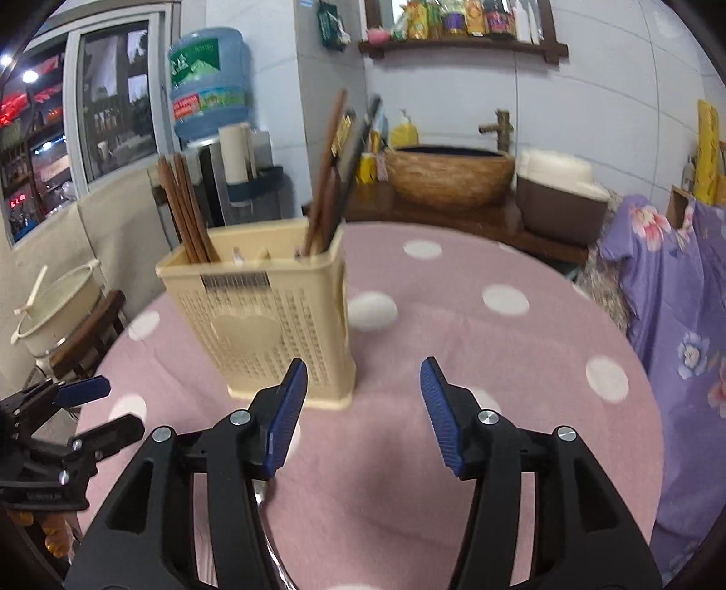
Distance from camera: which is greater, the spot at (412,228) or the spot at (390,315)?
The spot at (412,228)
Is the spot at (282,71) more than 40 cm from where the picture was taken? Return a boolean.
True
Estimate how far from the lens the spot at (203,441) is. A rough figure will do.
Roughly 7 cm
